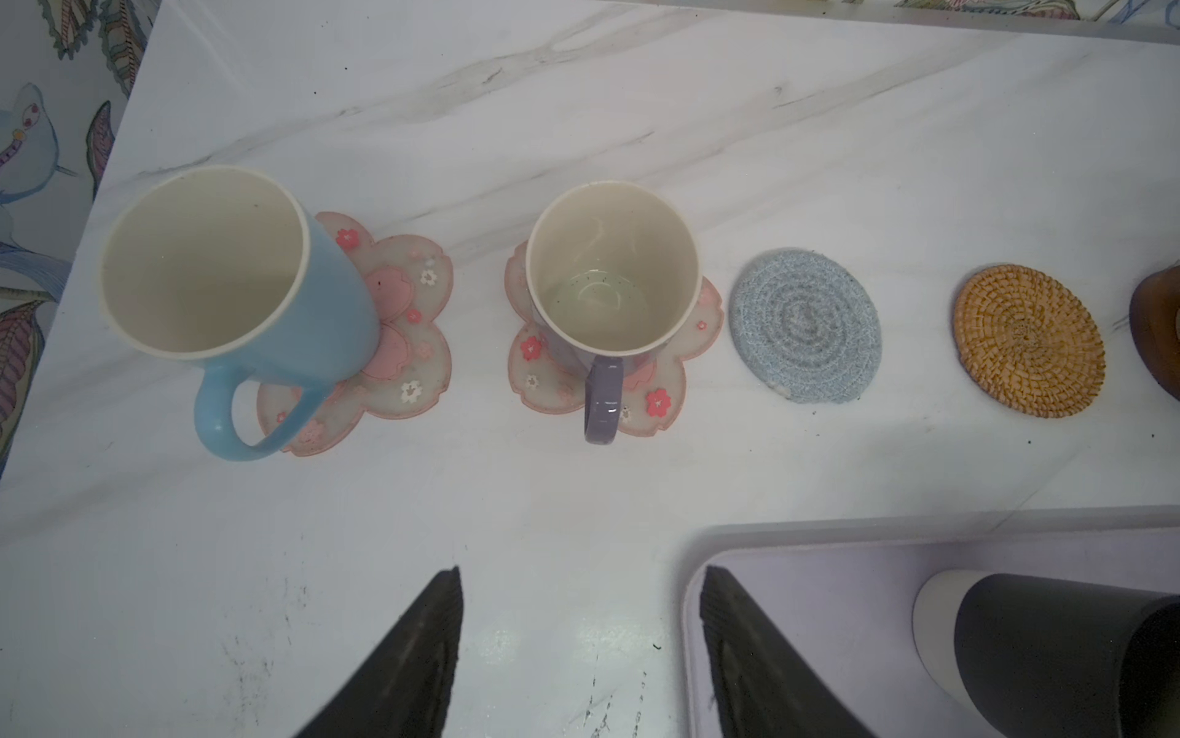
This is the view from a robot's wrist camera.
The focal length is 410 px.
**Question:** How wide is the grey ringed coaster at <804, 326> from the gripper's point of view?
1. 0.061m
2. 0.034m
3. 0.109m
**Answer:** 3.

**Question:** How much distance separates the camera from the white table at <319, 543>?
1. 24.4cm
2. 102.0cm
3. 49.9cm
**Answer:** 1.

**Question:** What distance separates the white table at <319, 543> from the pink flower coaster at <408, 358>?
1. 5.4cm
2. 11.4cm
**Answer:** 2.

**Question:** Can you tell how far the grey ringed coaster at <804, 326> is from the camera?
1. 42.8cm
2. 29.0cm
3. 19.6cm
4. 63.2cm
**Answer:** 2.

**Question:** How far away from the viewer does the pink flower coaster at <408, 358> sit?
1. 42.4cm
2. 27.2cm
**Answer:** 2.

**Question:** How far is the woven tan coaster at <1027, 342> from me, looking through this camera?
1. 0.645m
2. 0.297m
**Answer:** 2.

